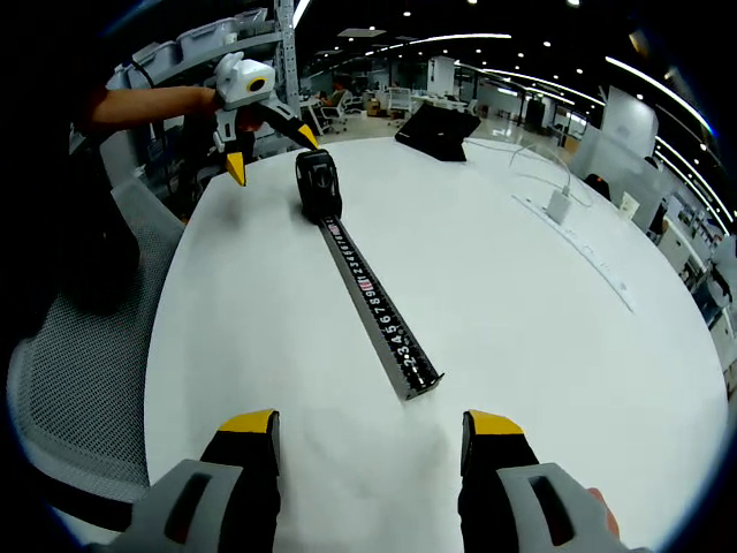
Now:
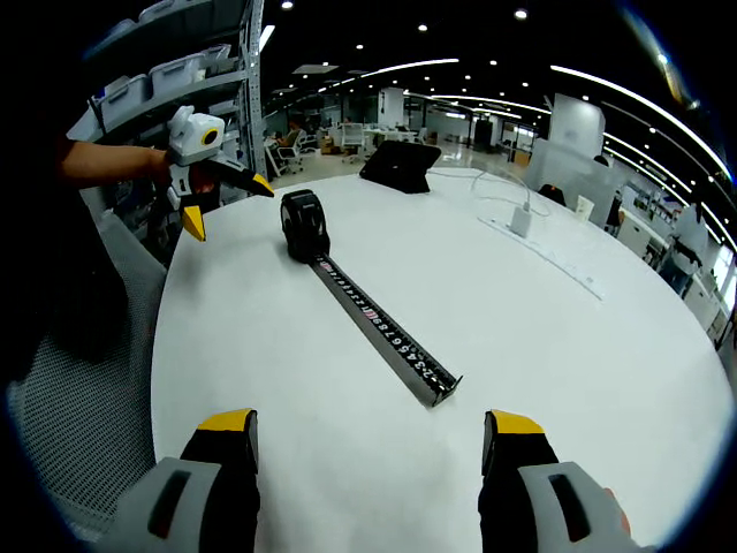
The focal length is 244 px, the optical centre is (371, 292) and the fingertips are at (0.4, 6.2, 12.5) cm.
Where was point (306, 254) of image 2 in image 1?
[316, 215]
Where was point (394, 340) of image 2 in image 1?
[383, 317]
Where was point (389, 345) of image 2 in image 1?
[376, 322]
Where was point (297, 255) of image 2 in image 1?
[309, 215]
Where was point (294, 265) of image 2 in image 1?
[304, 225]
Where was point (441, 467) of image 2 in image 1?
[418, 463]
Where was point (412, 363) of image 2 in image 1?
[395, 347]
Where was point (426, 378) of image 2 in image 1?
[406, 367]
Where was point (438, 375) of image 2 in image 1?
[420, 365]
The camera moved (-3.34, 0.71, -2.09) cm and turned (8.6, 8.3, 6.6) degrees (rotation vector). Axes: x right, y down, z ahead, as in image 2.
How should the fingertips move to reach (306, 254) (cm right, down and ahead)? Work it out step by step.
In image 1: (316, 215)
Lens distortion: small
With the camera's turn undone = (316, 215) rotated by (-8.6, -8.3, -6.6) degrees = (273, 260)
Parallax in x = 273 - 306 = -33 px
Pixels from centre = 273 - 371 = -98 px
Depth = (focal length * move right - pixels from centre * move ahead) / parallax = (244 * (-3.34) - (-98) * (-2.09)) / (-33) = (-814.96 - 204.82) / (-33) = -1019.78 / (-33) = 30.9 cm
Right of the camera: about -8.5 cm
Down from the camera: about -5.0 cm
From the fingertips = (right, down, depth) - fingertips = (-8.5, -5.0, 30.9) - (0.4, 6.2, 12.5) = (-8.9, -11.2, 18.4) cm
Is that point where the fingertips would close? no
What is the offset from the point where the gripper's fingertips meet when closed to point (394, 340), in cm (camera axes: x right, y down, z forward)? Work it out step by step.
In image 1: (383, 317)
Lens distortion: small
With the camera's turn undone = (383, 317) rotated by (-8.6, -8.3, -6.6) degrees = (352, 355)
Parallax in x = 352 - 394 = -42 px
Pixels from centre = 352 - 371 = -19 px
Depth = (focal length * move right - pixels from centre * move ahead) / parallax = (244 * (-3.34) - (-19) * (-2.09)) / (-42) = (-814.96 - 39.71) / (-42) = -854.67 / (-42) = 20.3 cm
Right of the camera = (x - centre x) * depth / focal length = (394 - 371) * 20.3 / 244 = 1.9 cm
Down from the camera = (y - centre y) * depth / focal length = (340 - 292) * 20.3 / 244 = 4.0 cm
From the fingertips = (right, down, depth) - fingertips = (1.9, 4.0, 20.3) - (0.4, 6.2, 12.5) = (1.5, -2.2, 7.8) cm
Is that point where the fingertips would close? no
